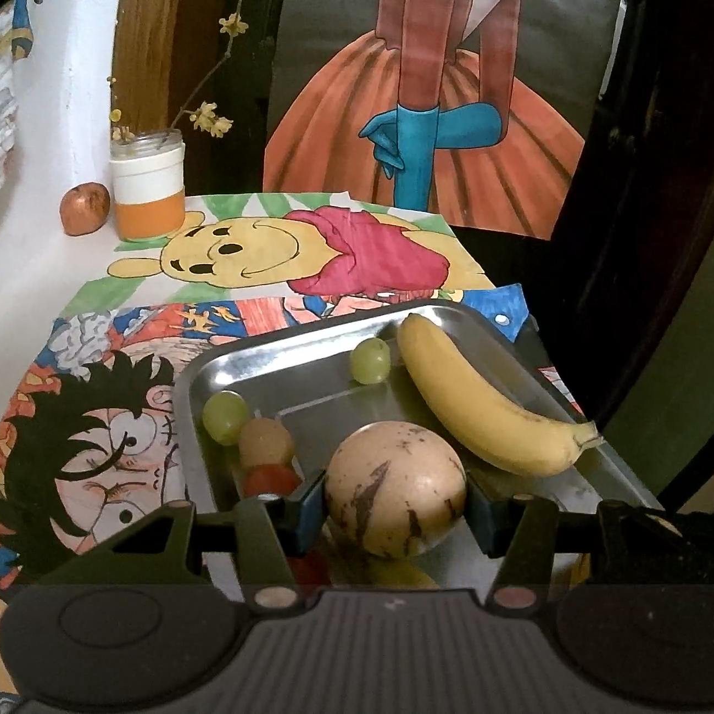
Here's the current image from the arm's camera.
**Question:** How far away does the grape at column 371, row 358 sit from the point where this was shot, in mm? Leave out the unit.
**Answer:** 225

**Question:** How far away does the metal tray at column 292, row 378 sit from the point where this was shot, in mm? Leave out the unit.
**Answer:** 231

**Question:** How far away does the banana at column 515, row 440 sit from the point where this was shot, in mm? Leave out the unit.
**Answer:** 182

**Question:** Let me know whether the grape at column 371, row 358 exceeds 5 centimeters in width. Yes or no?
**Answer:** no

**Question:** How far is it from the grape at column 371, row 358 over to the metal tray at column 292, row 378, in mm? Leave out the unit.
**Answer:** 48

